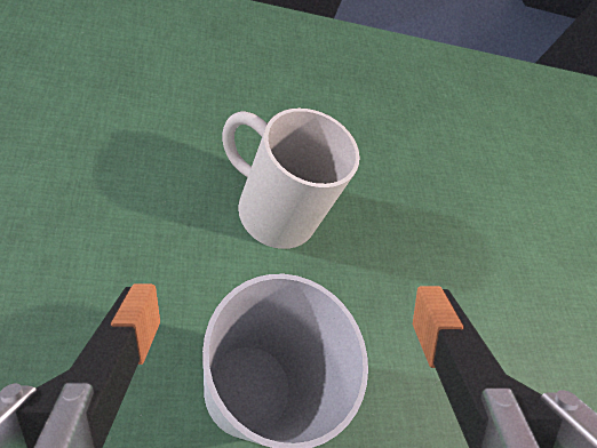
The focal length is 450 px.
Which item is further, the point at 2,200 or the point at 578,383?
the point at 578,383

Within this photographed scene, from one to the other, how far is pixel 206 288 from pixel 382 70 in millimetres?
360

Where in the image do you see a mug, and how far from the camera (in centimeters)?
(305, 154), 37.6 centimeters

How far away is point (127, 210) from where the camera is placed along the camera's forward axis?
0.352 metres

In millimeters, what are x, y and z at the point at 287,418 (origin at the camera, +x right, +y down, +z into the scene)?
(-7, 126, 293)

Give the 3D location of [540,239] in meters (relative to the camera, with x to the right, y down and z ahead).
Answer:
(0.251, 0.016, 0.479)

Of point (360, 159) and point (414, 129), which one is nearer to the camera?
point (360, 159)

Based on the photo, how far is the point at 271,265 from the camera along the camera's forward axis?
14.46 inches

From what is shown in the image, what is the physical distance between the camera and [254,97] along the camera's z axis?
1.501ft

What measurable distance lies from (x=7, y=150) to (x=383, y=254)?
1.077 feet

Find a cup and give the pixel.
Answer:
(284,364)

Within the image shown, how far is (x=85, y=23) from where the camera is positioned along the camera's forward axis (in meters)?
0.438

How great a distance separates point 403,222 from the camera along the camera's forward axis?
43.4 centimetres

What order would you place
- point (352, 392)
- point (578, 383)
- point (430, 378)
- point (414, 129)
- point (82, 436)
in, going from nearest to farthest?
point (82, 436), point (352, 392), point (430, 378), point (578, 383), point (414, 129)

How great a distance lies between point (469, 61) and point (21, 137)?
55.2cm

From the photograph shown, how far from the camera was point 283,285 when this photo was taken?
0.258 m

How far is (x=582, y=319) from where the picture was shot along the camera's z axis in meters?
0.441

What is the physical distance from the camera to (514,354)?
39.7cm

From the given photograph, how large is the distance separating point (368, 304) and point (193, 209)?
166 mm
